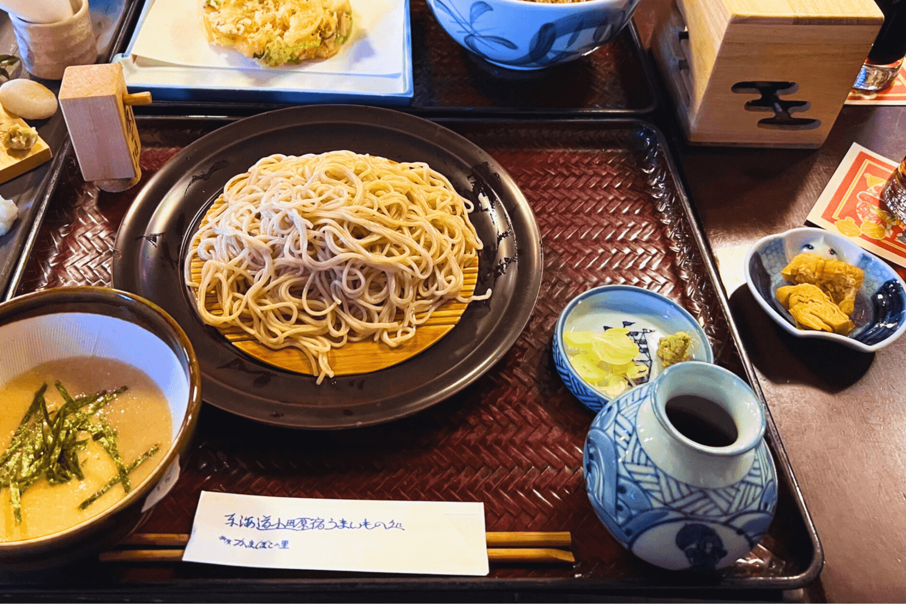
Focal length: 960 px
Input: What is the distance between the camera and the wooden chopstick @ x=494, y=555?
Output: 47.8 cm
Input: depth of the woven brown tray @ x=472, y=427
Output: 53.6 cm
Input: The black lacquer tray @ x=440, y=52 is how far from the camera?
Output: 78.1 cm
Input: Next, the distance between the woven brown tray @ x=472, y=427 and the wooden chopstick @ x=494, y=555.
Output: 7.7 cm
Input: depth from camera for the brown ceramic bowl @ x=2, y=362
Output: 48.3 cm
